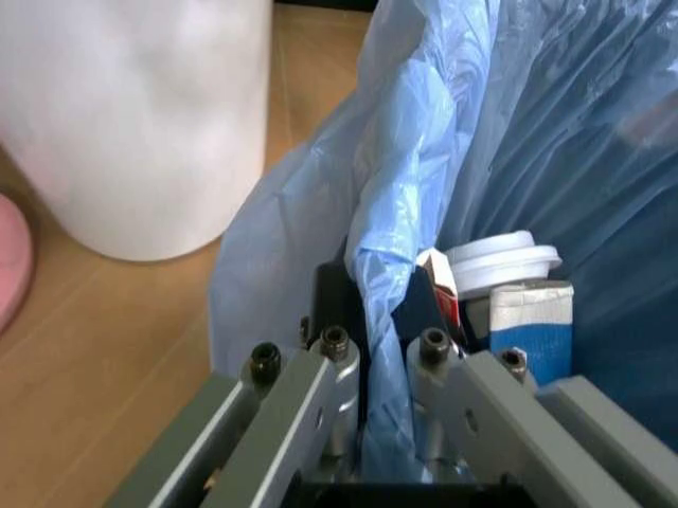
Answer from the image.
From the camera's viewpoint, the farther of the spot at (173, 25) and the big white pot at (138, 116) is the big white pot at (138, 116).
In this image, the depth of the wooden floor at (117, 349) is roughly 0.414 meters.
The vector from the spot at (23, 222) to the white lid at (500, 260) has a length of 0.536 meters.
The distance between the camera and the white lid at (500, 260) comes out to 0.204 meters.
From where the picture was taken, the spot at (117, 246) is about 0.439 meters away.
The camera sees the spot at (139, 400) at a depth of 0.398 meters.
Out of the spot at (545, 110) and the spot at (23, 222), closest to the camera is the spot at (545, 110).
